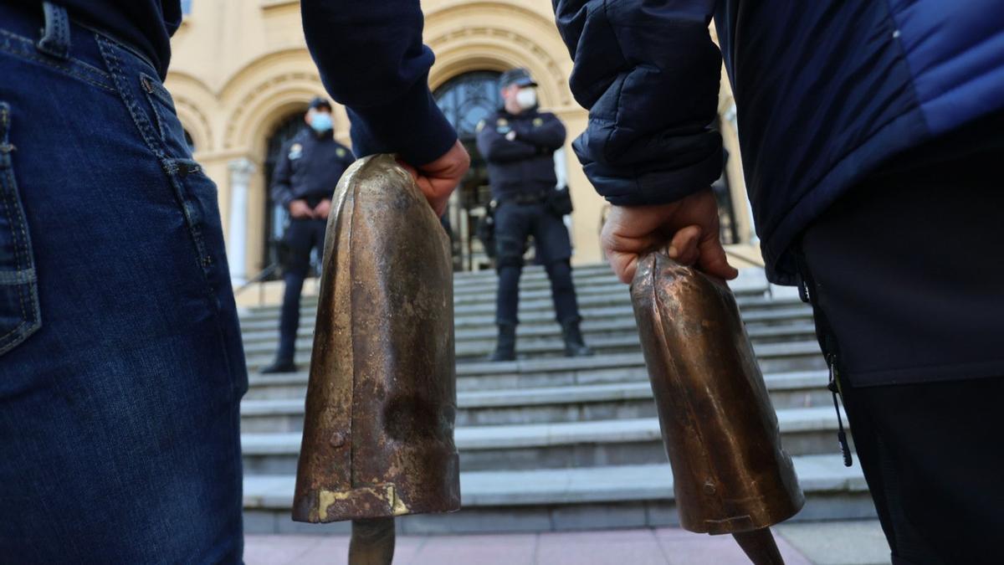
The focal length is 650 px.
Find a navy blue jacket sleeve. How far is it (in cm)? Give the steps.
Pixel: (283, 178)
Edges: (282, 205), (286, 143)
Span in the image = sqrt((286 - 282)^2 + (205 - 143)^2) = 62 px
True span: about 46.6 cm
Distance = focal length * true span / span in the image = 650 * 46.6 / 62 = 488.5 cm
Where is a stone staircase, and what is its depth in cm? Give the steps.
Pixel: (557, 415)
Edges: (246, 425), (828, 405)
Span in the image = sqrt((828 - 246)^2 + (425 - 405)^2) = 582 px
True span: about 282.4 cm
Distance = focal length * true span / span in the image = 650 * 282.4 / 582 = 315.4 cm
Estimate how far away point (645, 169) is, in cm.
144.4
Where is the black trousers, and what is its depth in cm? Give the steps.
Pixel: (295, 276)
Edges: (282, 359), (306, 219)
Span in the image = sqrt((306 - 282)^2 + (359 - 219)^2) = 142 px
True span: about 95.4 cm
Distance = focal length * true span / span in the image = 650 * 95.4 / 142 = 436.7 cm
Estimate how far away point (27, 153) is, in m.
1.06
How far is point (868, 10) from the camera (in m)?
1.10
